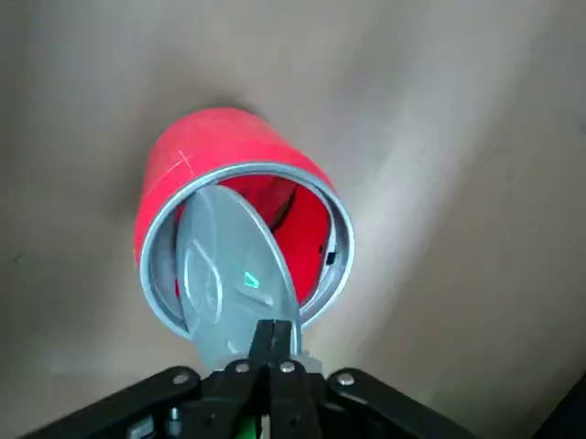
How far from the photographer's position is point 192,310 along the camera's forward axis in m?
0.25

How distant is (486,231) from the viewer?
2.078 ft

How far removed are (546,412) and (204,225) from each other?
1.24 m

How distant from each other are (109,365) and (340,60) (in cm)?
53.2

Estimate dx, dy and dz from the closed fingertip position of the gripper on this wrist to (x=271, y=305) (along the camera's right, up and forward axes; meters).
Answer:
(-0.004, 0.009, 0.026)

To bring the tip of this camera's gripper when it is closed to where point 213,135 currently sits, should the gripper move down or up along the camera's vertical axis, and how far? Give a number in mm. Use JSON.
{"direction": "up", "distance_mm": 124}

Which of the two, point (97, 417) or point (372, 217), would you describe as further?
point (372, 217)

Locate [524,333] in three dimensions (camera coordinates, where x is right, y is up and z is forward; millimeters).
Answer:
(527, -250, 807)

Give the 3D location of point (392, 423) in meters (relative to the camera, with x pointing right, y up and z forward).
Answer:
(0.024, -0.048, 0.086)

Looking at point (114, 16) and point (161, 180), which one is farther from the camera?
point (114, 16)

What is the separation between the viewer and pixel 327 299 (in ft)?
1.03

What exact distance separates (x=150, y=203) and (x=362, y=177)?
33.1 cm

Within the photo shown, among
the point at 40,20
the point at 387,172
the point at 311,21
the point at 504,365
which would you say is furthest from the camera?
the point at 504,365

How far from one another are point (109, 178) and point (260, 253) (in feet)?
1.02

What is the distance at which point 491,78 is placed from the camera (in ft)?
1.67

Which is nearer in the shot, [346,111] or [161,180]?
[161,180]

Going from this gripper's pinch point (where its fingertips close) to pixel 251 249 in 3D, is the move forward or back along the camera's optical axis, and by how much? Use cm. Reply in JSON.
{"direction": "forward", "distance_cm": 3.5}

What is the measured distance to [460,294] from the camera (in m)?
0.68

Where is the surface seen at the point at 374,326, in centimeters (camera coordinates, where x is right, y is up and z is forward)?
(14.7, -18.8, 64.9)

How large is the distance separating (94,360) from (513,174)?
721 mm

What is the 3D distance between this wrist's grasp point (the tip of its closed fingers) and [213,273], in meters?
0.08

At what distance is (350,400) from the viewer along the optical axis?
9.7 centimetres

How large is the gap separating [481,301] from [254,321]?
0.66 metres

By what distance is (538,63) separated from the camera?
522 millimetres

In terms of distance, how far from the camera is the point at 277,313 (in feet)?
0.59

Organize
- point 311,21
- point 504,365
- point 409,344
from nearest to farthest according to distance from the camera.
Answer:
point 311,21 → point 409,344 → point 504,365

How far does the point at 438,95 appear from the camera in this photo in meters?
0.49
